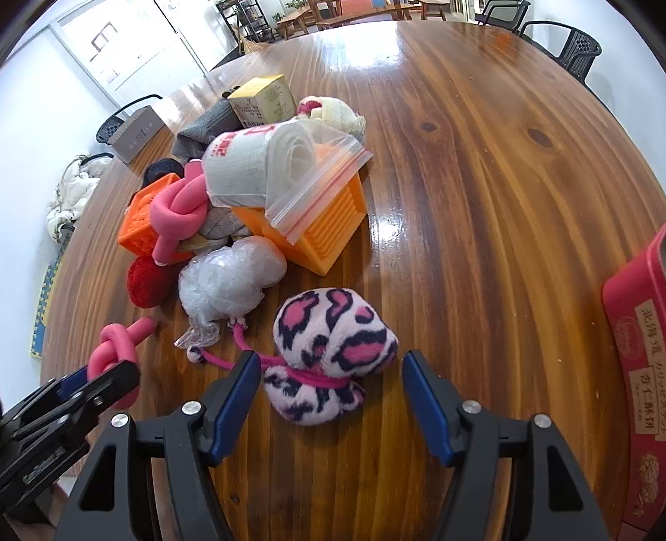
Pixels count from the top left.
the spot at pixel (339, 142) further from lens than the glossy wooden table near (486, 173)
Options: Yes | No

No

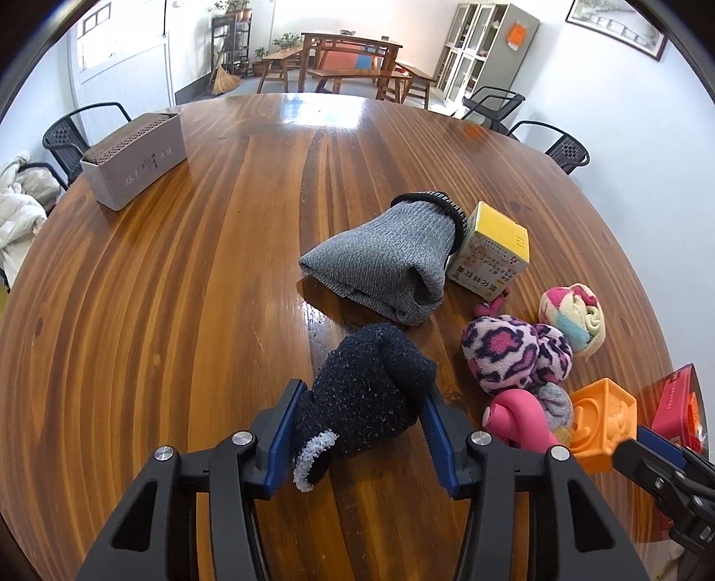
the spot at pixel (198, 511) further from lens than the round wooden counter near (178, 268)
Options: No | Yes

No

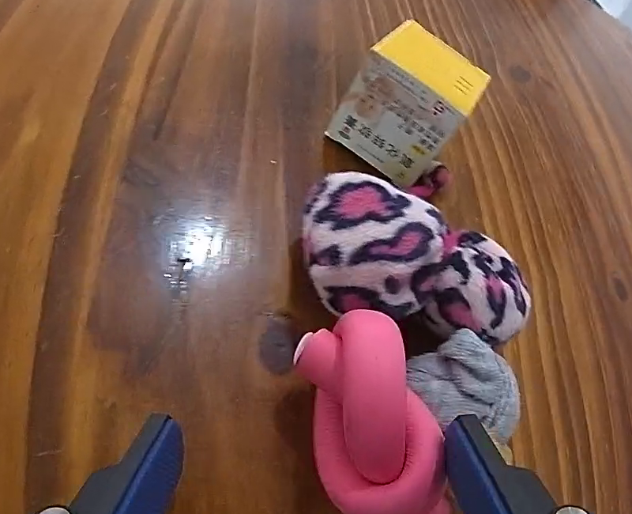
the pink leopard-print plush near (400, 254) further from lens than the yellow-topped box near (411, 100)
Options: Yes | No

No

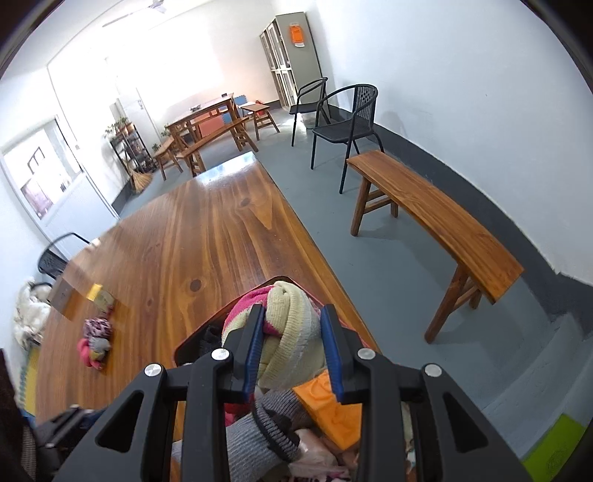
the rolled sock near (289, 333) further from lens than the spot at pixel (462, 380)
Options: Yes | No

No

